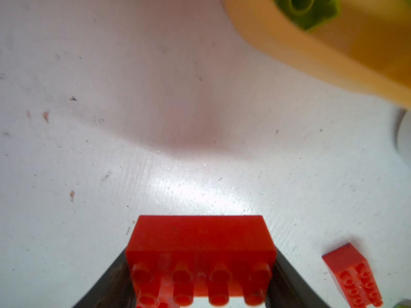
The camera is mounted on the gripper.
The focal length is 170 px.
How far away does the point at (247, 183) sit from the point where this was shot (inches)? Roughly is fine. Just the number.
6

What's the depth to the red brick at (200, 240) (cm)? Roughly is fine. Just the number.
8

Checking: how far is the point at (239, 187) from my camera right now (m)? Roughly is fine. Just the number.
0.15

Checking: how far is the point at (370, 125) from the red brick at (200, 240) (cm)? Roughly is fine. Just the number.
16

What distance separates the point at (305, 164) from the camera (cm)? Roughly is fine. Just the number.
15

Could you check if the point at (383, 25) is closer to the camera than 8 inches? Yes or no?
yes

